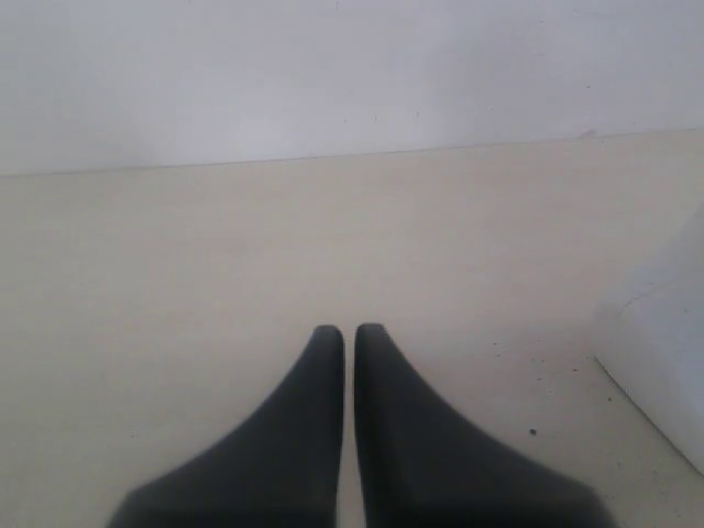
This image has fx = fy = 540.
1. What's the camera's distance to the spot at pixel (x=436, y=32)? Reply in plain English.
Its depth is about 26.0 inches.
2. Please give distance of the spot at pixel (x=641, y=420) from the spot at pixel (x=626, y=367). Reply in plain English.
Straight line: 1.3 inches.
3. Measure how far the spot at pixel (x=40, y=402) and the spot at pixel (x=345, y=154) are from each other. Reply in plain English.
The distance is about 18.9 inches.
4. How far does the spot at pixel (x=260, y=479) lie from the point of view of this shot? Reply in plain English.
Approximately 2.3 inches.
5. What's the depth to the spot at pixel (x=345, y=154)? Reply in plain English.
29.5 inches, roughly.
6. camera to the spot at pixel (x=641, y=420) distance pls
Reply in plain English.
Maybe 13.8 inches.
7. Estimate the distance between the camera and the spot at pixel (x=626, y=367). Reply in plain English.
About 14.3 inches.
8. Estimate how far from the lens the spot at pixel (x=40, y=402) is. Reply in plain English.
Around 15.3 inches.
